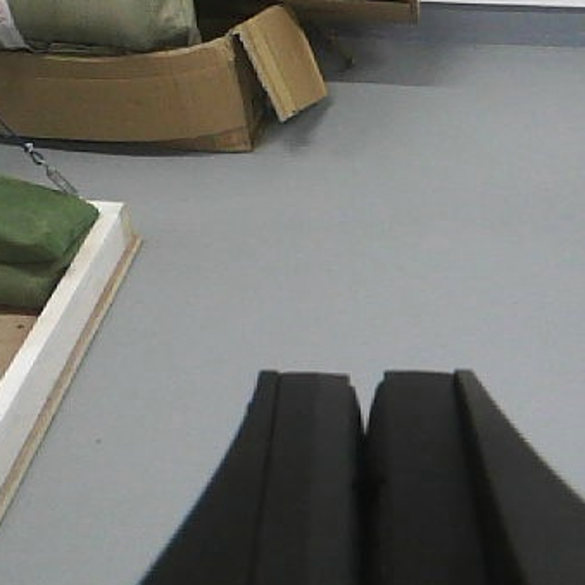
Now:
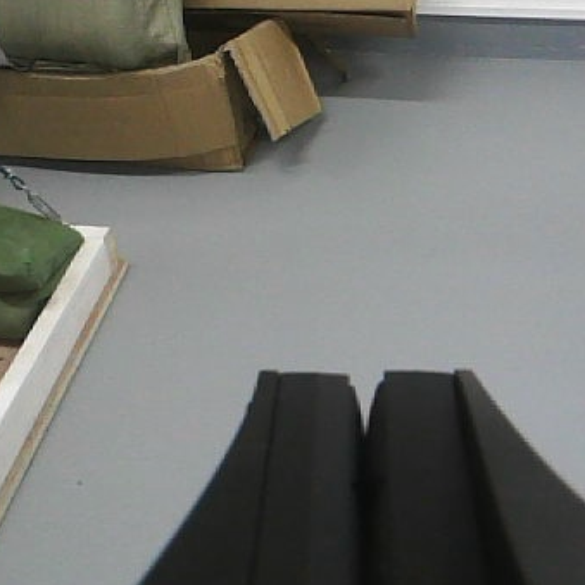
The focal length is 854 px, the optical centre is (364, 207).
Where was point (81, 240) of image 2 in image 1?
[98, 214]
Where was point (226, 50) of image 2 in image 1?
[235, 34]
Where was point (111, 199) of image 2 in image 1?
[124, 178]
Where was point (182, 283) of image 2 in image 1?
[193, 257]
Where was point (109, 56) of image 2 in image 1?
[123, 38]
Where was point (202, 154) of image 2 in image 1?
[212, 135]
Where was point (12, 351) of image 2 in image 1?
[32, 318]
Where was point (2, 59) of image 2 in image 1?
[19, 41]
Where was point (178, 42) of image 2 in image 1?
[189, 25]
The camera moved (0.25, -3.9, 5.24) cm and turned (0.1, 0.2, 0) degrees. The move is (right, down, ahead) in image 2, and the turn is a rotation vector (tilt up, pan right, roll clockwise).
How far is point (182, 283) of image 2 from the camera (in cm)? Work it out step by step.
Match in image 1: (193, 257)
Lens distortion: small
Without the rotation = (193, 257) rotated by (-0.1, -0.2, 0) degrees = (190, 259)
Disparity in y = 259 - 283 = -24 px
Pixels from centre = 259 - 207 = 52 px
Depth = (focal length * move down - pixels from centre * move ahead) / disparity = (854 * (-3.9) - 52 * 5.24) / (-24) = (-3330.6 - 272.48) / (-24) = -3603.08 / (-24) = 150.1 cm
